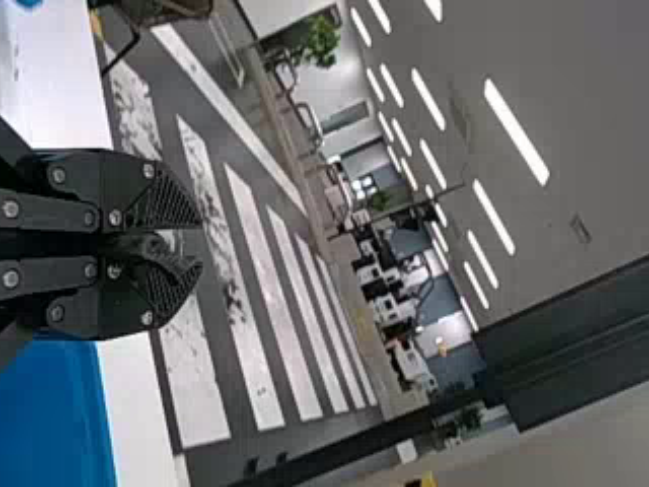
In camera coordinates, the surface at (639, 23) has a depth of 2.3 meters.
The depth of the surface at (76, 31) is 0.6 meters.
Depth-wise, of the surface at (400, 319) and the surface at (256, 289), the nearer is the surface at (256, 289).
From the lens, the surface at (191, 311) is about 2.3 meters away.
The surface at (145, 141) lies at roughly 2.6 meters from the camera.
